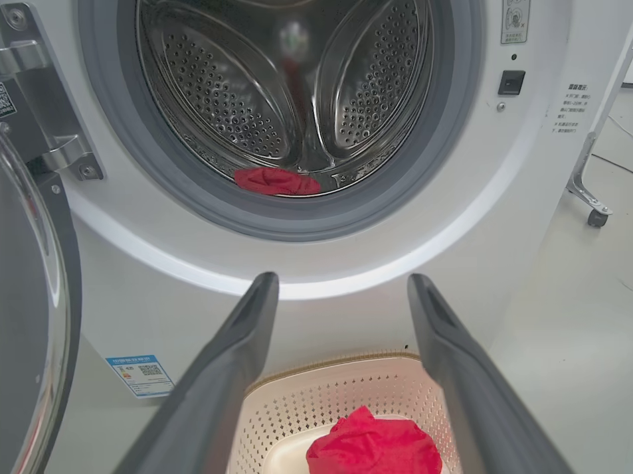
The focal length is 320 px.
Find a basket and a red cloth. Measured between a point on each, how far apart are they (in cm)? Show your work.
Basket: at (297, 401), depth ≈ 41.6 cm
Red cloth: at (371, 446), depth ≈ 32.0 cm
Gap across the image ≈ 9.0 cm
Depth gap = 41.6 − 32.0 = 9.6 cm
Distance = √(gap across the image² + depth gap²) = √(9.0² + 9.6²) = 13.2 cm
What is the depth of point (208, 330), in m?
0.39
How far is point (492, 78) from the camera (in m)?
0.28
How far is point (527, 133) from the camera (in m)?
0.30
